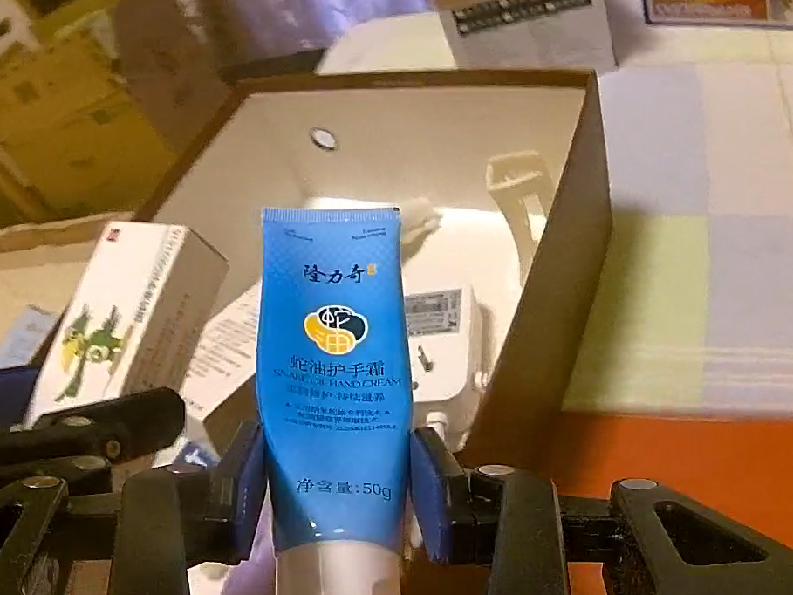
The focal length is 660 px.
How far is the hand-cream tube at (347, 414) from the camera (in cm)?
15.3
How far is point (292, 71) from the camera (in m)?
1.663
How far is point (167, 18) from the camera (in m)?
1.131
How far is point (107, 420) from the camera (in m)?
0.167
